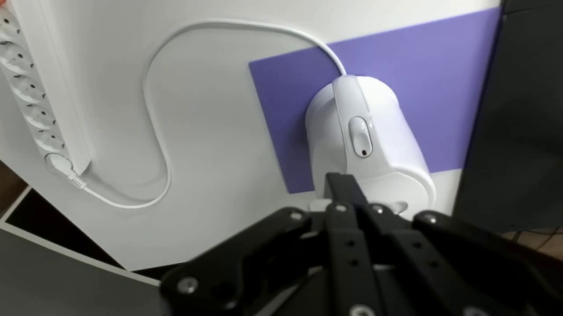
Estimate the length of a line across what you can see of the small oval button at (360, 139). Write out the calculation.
Actual size ≈ 3.9 cm
Endpoints: (354, 116), (365, 157)
Apparent size = √((365 − 354)² + (157 − 116)²) = 42 px
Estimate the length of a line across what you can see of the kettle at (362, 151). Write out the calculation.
Actual size ≈ 12.3 cm
Endpoints: (311, 171), (412, 132)
Apparent size = √((412 − 311)² + (171 − 132)²) = 108 px
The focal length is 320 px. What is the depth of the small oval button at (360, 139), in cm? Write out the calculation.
Depth = focal length × actual size / apparent size = 320 × 3.9 / 42 = 29.7 cm
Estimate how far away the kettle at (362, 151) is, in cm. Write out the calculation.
Depth = focal length × actual size / apparent size = 320 × 12.3 / 108 = 36.4 cm
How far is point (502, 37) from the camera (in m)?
0.39
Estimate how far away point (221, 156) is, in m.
0.53
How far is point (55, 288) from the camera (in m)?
1.06
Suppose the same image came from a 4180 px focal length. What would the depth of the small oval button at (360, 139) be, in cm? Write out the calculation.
Depth = focal length × actual size / apparent size = 4180 × 3.9 / 42 = 388.1 cm
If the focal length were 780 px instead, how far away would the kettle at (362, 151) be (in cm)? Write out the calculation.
Depth = focal length × actual size / apparent size = 780 × 12.3 / 108 = 88.8 cm
